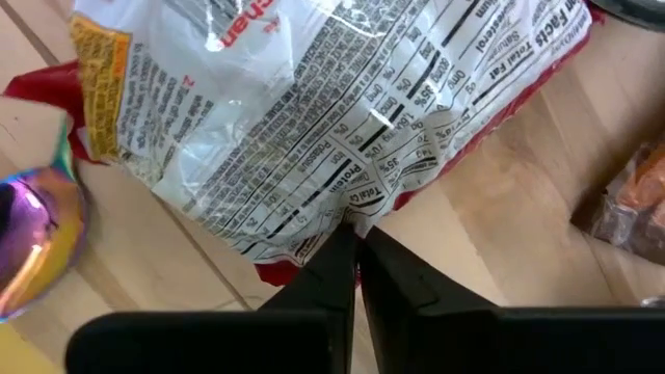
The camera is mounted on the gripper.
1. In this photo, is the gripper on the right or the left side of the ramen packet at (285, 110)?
right
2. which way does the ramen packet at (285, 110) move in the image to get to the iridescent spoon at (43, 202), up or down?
down
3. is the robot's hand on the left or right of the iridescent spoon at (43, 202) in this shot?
right
